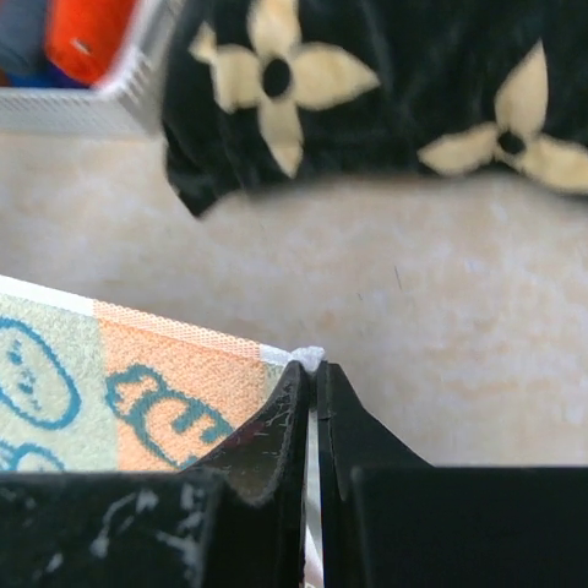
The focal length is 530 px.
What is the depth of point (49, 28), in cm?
59.7
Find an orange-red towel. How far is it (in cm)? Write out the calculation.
Pixel: (90, 54)
Edges: (45, 42), (121, 42)
Span in pixels = 121 - 45 = 76 px
Actual span: about 8.0 cm
Depth = focal length * actual span / span in pixels = 530 * 8.0 / 76 = 55.8 cm
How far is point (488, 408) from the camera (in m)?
0.428
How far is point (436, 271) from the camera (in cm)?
48.0
